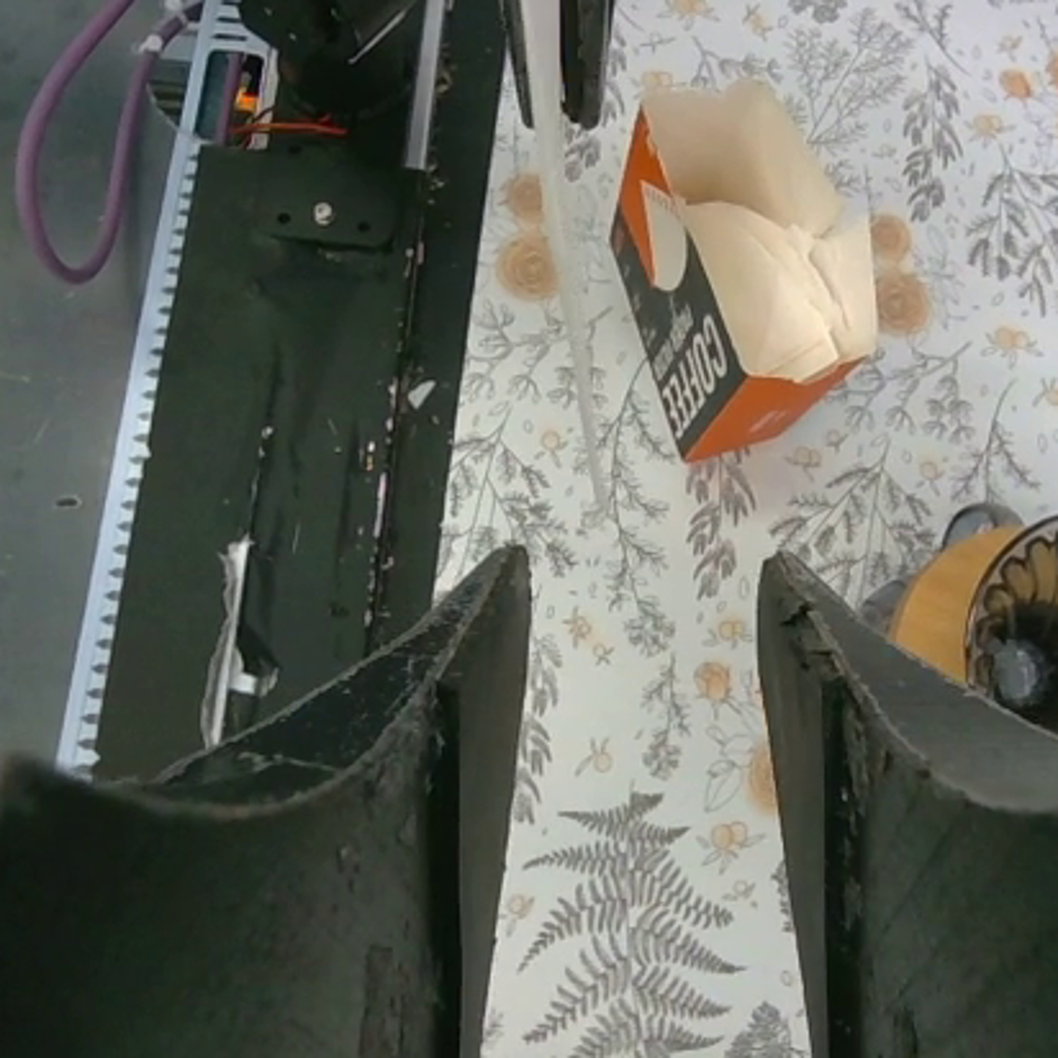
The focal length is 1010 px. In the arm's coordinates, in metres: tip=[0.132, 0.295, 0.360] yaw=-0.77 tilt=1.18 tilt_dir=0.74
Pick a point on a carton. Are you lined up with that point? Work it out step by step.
Carton: at (748, 283)
Going straight down, the gripper lands at: (531, 701)
Gap right in the image ≈ 0.082 m
Gap up in the image ≈ 0.167 m
Image right, in the arm's axes = (cos(yaw), sin(yaw)) = (cos(-0.77), sin(-0.77)) = (0.718, -0.696)
Image up, in the arm's axes = (-sin(yaw), cos(yaw)) = (0.696, 0.718)
Move = gap right × image right + gap up × image up = 0.082 × (0.718, -0.696) + 0.167 × (0.696, 0.718) = (0.175, 0.063) m
New position = tip + move = (0.132, 0.295) + (0.175, 0.063) = (0.307, 0.358) m
Length of the move = √(0.175² + 0.063²) = 0.186 m
Lined up (within 0.02 m)? 0.186 ≥ 0.02, so no
